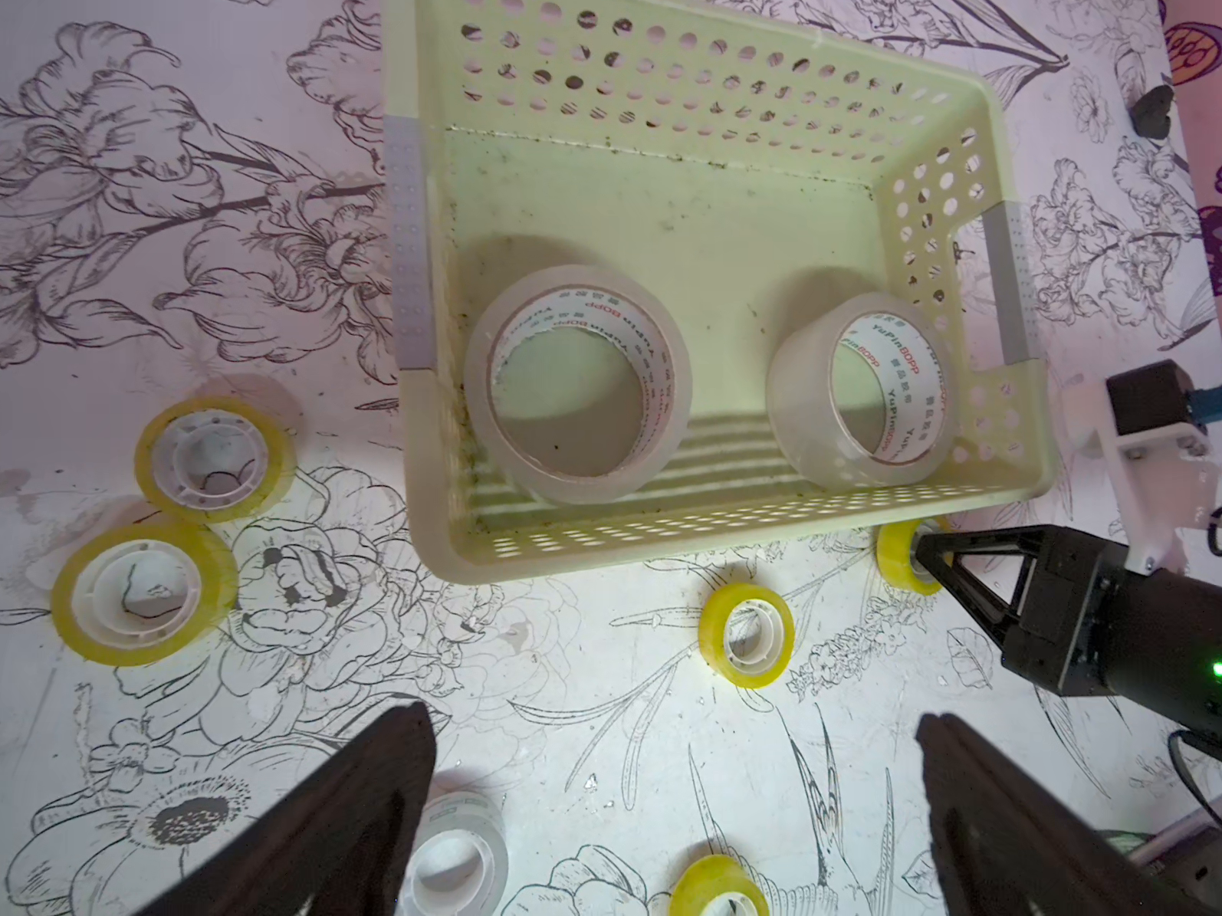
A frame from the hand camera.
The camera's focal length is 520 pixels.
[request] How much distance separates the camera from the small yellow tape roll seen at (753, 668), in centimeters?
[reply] 26.6cm
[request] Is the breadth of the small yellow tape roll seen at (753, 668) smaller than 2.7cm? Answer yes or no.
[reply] No
